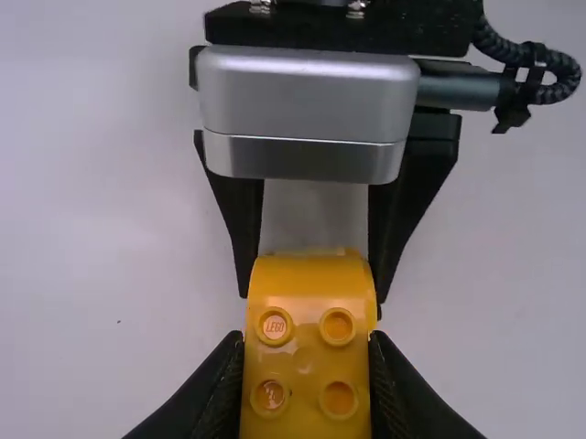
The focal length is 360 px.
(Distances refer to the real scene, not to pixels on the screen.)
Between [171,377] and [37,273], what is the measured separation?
0.10 metres

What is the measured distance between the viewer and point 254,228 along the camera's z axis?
147 mm

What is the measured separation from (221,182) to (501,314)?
0.15 metres

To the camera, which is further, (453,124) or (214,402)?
(453,124)

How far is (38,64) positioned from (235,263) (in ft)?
0.77

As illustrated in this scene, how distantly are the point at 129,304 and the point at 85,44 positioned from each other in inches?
8.08

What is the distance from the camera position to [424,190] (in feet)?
0.43

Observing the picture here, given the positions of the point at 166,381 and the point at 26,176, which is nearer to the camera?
the point at 166,381

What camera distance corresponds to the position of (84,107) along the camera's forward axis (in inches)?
9.54

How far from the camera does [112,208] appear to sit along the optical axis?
0.21 m

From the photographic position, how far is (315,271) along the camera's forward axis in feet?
0.33

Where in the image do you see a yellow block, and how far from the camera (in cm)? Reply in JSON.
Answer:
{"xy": [307, 367], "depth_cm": 8.6}

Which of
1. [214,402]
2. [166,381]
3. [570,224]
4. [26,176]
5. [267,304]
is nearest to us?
[214,402]

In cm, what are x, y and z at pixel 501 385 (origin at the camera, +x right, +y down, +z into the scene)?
(9.6, 7.8, 17.0)

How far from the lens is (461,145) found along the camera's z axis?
0.22 meters

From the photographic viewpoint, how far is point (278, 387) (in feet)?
0.28

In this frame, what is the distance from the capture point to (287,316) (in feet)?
0.29

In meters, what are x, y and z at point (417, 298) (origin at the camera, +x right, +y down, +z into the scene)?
(0.061, 0.040, 0.187)
